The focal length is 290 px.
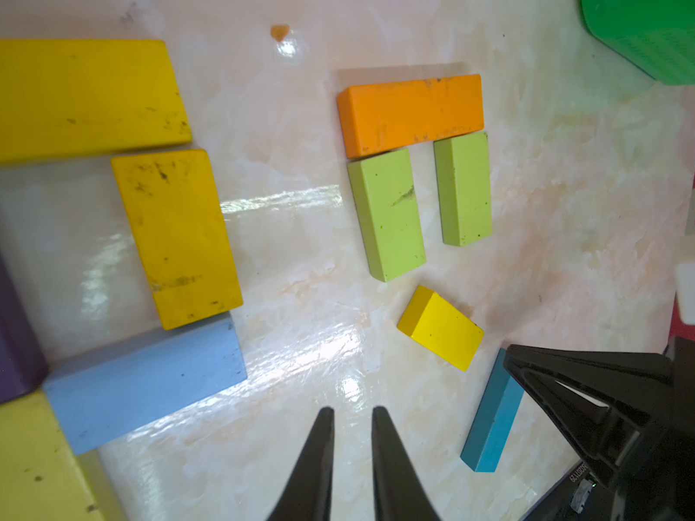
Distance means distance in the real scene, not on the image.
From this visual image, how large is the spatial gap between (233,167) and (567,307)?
0.308 m

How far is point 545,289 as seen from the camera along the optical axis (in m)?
0.251

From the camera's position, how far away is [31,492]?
102 millimetres

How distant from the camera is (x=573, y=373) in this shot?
0.543 feet

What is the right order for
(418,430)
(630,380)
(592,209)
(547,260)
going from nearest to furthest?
(630,380) → (418,430) → (547,260) → (592,209)

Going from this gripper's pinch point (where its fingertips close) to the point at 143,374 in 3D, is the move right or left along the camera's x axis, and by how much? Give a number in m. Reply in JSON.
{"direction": "left", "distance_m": 0.078}

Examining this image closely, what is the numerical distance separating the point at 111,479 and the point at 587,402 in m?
0.239

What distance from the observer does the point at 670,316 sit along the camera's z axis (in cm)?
41.6

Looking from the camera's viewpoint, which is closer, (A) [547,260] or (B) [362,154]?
(B) [362,154]

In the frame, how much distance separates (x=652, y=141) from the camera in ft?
0.978

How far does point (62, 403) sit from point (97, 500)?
0.133 feet

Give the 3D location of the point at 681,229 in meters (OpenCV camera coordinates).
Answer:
(0.453, -0.039, 0.380)

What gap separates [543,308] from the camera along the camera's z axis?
0.254m

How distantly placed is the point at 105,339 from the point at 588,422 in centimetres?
23.7

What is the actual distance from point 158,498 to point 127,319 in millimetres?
81

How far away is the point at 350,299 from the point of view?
0.163 meters

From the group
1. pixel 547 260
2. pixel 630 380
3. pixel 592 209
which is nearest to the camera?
pixel 630 380

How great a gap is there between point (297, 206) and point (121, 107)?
70 mm

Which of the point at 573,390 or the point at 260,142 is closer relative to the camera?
the point at 260,142

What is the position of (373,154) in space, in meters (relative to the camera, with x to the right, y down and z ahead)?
(0.013, -0.049, 0.143)

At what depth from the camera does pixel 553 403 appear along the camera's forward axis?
0.558 ft

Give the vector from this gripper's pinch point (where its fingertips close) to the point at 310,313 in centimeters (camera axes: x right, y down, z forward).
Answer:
(-2.2, -2.3, 5.7)

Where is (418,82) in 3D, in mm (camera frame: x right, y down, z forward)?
(35, -83, 143)

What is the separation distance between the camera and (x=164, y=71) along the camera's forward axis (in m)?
0.098

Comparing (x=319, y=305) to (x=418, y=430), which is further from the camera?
(x=418, y=430)

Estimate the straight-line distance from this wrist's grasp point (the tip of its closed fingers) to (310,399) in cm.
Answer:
7.4

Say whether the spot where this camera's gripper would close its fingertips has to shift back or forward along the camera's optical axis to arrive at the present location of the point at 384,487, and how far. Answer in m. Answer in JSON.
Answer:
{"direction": "back", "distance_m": 0.030}
